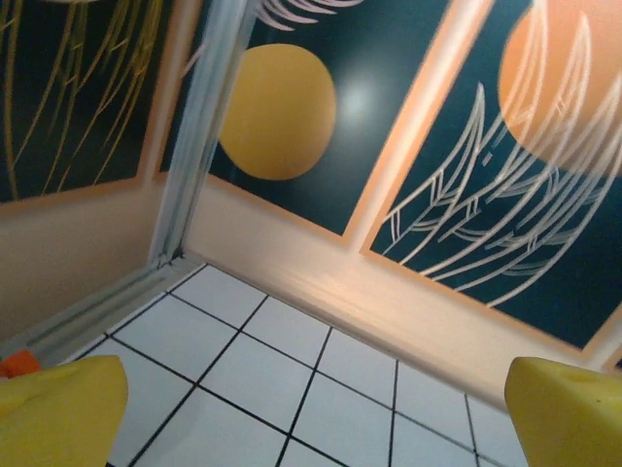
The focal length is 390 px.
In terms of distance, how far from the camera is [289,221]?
1.821ft

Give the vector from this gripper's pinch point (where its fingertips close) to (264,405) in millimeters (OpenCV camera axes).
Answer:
(-45, 132, 282)

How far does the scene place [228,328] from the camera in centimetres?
45.6

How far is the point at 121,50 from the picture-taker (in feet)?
1.186

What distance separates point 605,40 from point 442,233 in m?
0.266

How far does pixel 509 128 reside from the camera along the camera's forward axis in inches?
17.75

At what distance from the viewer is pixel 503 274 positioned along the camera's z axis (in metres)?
0.500

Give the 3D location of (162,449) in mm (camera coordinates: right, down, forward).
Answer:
(-115, 168, 300)

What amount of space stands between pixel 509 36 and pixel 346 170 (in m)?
0.238

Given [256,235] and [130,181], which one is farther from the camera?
[256,235]

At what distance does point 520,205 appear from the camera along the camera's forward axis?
0.472 metres

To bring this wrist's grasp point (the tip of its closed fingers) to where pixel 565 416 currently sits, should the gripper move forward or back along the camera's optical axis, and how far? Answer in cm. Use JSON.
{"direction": "back", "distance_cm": 2.0}

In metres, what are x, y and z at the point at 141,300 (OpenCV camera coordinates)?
(-0.195, 0.075, 0.445)

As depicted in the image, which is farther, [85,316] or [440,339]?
[440,339]

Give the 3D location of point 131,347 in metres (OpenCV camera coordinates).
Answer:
(-0.176, 0.111, 0.378)

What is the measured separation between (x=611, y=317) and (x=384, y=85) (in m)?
0.409

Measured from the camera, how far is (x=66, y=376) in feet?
0.259

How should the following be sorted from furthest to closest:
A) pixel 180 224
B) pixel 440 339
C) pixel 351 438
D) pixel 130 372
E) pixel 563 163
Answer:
pixel 180 224
pixel 440 339
pixel 563 163
pixel 351 438
pixel 130 372

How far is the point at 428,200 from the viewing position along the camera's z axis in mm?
499

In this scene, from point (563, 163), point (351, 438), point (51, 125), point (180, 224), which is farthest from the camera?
point (180, 224)

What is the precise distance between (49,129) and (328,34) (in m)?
0.326

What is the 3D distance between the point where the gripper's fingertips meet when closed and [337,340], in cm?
43.9

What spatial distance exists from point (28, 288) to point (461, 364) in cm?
53.4

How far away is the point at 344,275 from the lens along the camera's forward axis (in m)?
0.557

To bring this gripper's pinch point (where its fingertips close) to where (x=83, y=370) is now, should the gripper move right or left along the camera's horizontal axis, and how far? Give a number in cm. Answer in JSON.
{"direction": "left", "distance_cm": 4.9}

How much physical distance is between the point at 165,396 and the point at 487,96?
1.534 feet

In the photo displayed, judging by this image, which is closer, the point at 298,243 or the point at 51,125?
the point at 51,125
